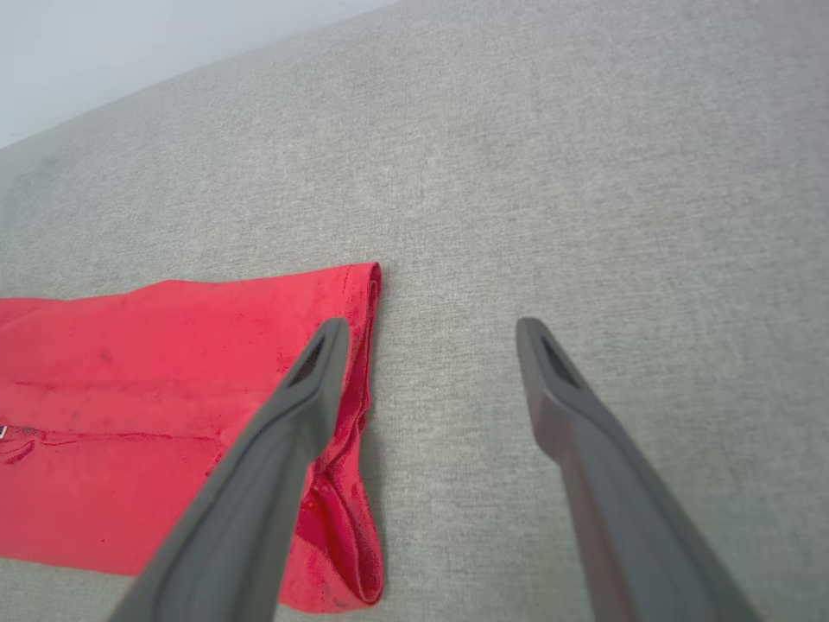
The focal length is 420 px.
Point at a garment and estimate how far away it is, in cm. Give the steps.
Pixel: (72, 404)
Endpoints: (127, 293), (129, 573)
Span in the image = √((129 − 127)² + (573 − 293)²) = 280 px
Physical span ≈ 14.6 cm
Depth = focal length × physical span ÷ span in the image = 420 × 14.6 ÷ 280 = 21.9 cm
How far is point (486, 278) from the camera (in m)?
0.19
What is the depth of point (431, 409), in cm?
17.8
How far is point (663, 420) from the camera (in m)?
0.15
